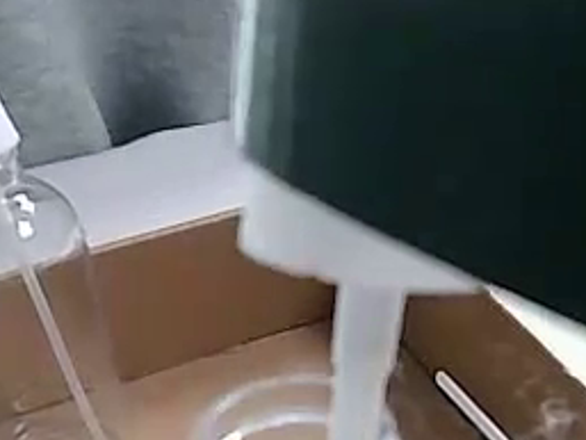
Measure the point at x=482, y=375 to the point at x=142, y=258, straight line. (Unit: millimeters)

119 mm

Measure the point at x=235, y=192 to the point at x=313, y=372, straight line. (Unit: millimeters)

136 mm

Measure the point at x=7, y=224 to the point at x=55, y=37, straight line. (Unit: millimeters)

213 mm

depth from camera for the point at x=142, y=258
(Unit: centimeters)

34.6 cm

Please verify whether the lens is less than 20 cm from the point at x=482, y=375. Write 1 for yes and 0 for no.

0

